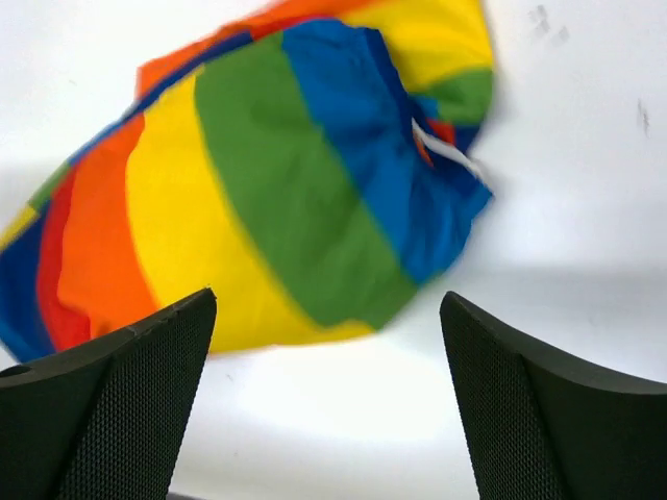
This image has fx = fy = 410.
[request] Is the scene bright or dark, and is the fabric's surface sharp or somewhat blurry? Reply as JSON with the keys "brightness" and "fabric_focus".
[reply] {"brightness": "bright", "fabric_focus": "somewhat blurry"}
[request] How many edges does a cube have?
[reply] A cube has 12 edges.
[request] What is the true 3D distance from the spot at 271,198 to the spot at pixel 159,463? [mm]
[reply] 158
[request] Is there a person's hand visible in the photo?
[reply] No, there is no person's hand in view.
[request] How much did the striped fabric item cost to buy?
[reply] The photo can't show what the fabric item cost, so I can't tell.
